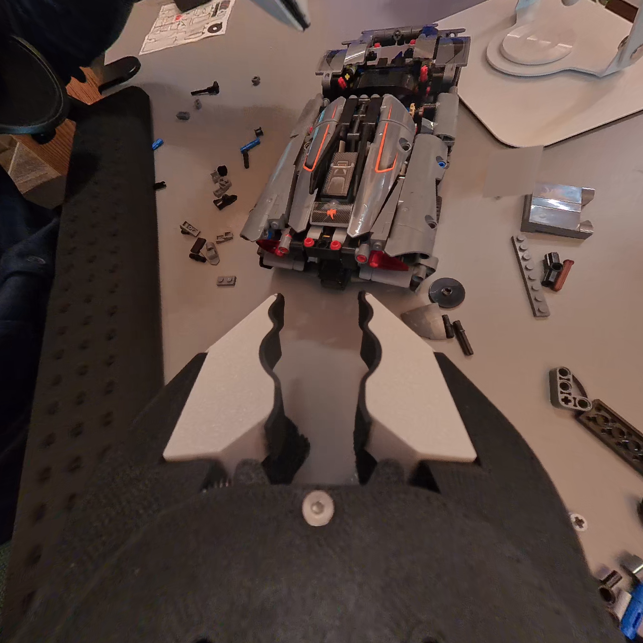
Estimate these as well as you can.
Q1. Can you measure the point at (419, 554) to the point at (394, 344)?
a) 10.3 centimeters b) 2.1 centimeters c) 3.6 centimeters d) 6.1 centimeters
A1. d

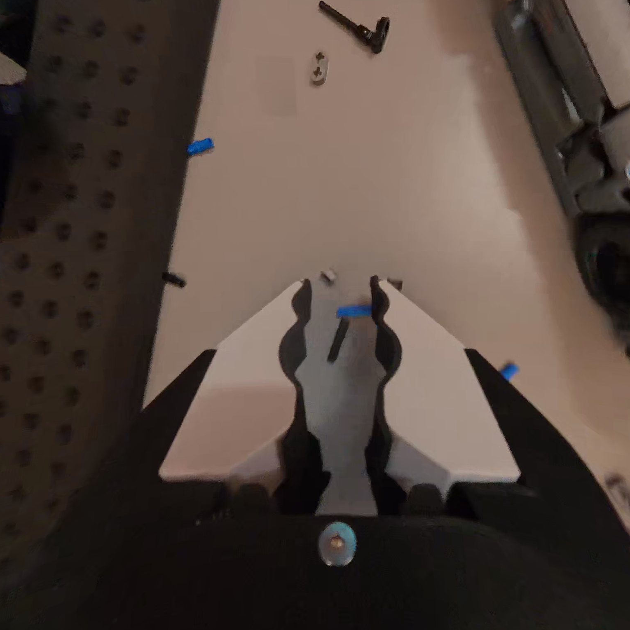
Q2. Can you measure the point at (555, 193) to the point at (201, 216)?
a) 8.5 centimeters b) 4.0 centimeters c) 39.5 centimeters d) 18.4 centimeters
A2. d

